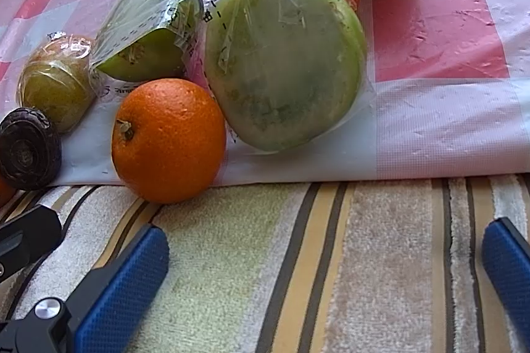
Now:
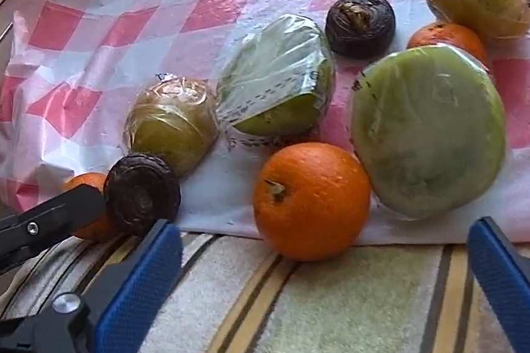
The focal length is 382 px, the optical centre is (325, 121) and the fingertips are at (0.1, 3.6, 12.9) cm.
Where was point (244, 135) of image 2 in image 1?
[118, 82]
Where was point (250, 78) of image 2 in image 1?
[121, 23]
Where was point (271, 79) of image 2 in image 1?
[136, 21]
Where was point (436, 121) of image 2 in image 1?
[284, 44]
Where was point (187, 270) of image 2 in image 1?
[68, 225]
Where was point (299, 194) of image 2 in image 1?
[145, 131]
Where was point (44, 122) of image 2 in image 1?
out of view
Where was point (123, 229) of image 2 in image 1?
[13, 187]
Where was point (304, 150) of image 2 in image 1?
[152, 86]
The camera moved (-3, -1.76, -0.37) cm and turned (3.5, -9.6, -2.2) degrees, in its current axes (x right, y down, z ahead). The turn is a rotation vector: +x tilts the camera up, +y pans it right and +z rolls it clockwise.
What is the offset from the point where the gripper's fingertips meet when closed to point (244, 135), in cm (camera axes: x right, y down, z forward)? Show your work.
Match in image 1: (118, 82)
Lens distortion: too large to triangulate
Estimated depth ≈ 16.6 cm
Right of the camera = (x - centre x) × depth / focal length = (244 - 325) × 16.6 / 382 = -3.5 cm
Down from the camera = (y - centre y) × depth / focal length = (135 - 121) × 16.6 / 382 = 0.6 cm
From the fingertips = (right, down, depth) - fingertips = (-3.5, 0.6, 16.6) - (0.1, 3.6, 12.9) = (-3.6, -3.0, 3.7) cm
Between the fingers? no
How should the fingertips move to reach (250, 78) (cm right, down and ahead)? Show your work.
Match in image 1: (121, 23)
Lens distortion: too large to triangulate
Estimated depth ≈ 17.3 cm
Right of the camera = (x - centre x) × depth / focal length = (250 - 325) × 17.3 / 382 = -3.4 cm
Down from the camera = (y - centre y) × depth / focal length = (78 - 121) × 17.3 / 382 = -1.9 cm
From the fingertips = (right, down, depth) - fingertips = (-3.4, -1.9, 17.3) - (0.1, 3.6, 12.9) = (-3.5, -5.5, 4.4) cm
Between the fingers? no
